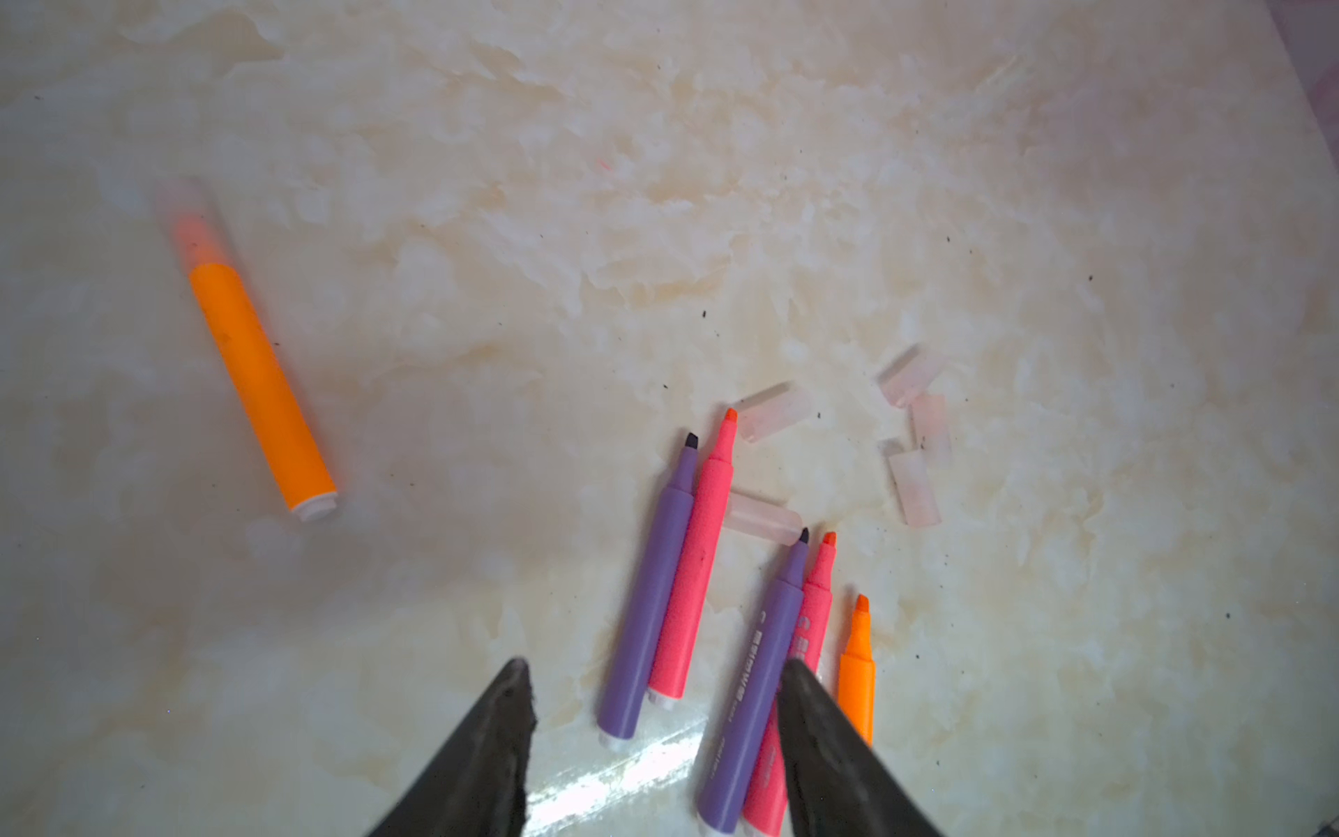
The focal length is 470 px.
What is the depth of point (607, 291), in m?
0.23
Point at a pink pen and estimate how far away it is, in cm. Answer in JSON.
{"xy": [764, 803], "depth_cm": 19.3}
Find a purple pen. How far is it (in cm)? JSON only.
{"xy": [769, 640], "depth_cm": 20.6}
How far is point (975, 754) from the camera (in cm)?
23.2
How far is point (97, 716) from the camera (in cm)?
15.6
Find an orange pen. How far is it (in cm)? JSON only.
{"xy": [192, 224], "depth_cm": 18.8}
